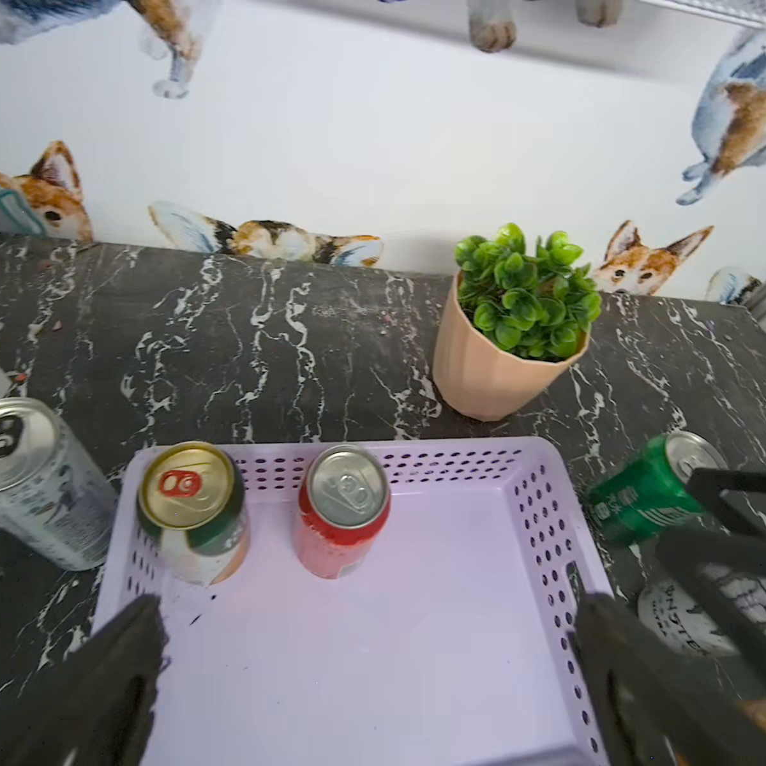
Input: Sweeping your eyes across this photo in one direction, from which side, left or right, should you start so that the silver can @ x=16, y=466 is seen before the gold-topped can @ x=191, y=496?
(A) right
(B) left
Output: (B)
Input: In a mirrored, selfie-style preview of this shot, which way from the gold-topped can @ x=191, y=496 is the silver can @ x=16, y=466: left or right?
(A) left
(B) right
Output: (B)
